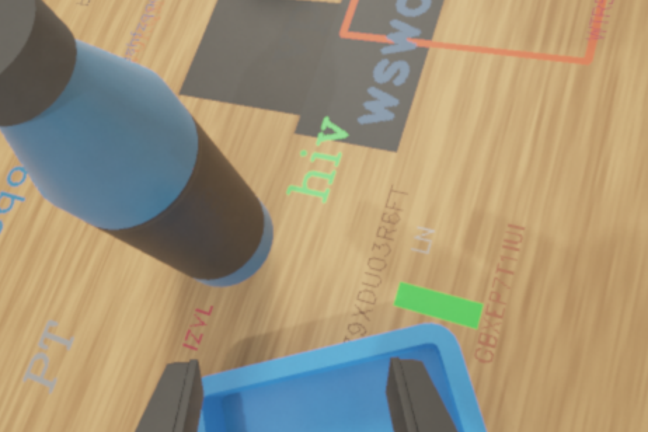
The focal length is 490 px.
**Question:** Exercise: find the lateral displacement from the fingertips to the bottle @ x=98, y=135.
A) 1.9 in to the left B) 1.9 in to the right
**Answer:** A

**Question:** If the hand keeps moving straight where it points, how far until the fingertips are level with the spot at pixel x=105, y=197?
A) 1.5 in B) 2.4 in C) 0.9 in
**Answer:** A

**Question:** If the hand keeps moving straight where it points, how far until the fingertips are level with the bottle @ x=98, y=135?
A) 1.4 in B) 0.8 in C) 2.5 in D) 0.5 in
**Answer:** A

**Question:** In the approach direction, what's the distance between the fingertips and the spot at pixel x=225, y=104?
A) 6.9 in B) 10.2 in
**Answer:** A

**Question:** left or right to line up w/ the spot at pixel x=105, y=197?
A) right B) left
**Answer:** B

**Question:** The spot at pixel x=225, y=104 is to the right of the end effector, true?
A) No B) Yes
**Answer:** A

